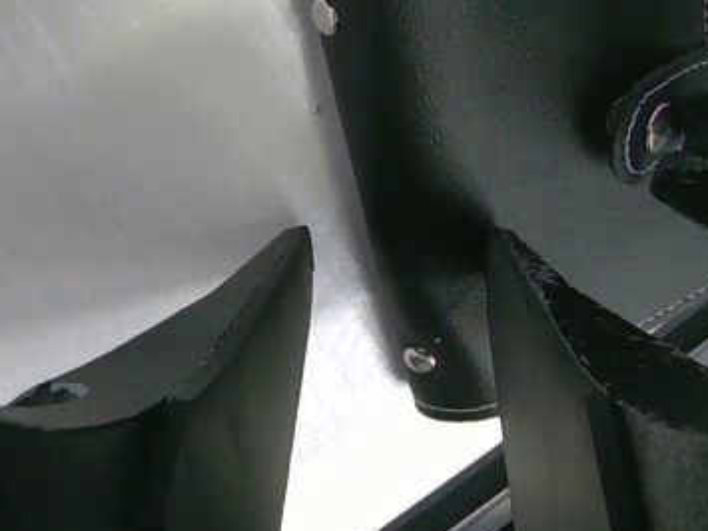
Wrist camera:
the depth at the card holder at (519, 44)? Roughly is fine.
around 14 centimetres
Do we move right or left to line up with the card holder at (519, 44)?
right
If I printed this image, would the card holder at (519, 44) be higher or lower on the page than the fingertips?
higher
